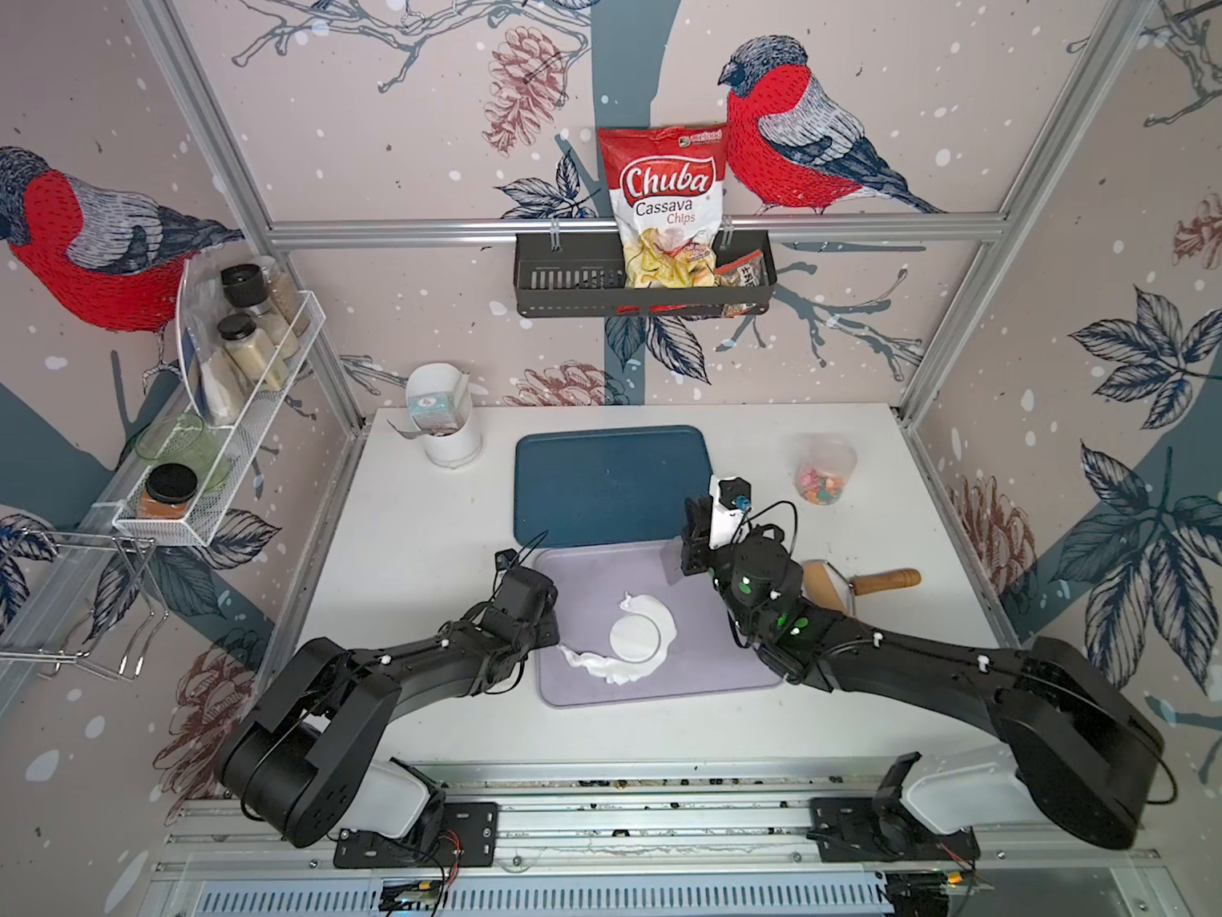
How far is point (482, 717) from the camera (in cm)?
83.9
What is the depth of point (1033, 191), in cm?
88.0
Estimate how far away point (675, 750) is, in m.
0.81
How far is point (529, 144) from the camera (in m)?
0.88
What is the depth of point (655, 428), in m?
1.22
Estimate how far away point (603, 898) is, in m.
0.70
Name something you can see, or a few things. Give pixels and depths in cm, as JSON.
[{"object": "round cut dough wrapper", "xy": [635, 638], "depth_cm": 91.1}, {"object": "white dough lump", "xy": [619, 671], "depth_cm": 86.8}, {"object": "teal paper carton", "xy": [433, 411], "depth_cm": 106.2}, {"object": "teal plastic tray", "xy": [576, 487], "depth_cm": 109.7}, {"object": "clear cup with candies", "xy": [824, 466], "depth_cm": 103.8}, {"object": "white utensil holder cup", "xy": [458, 449], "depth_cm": 112.1}]
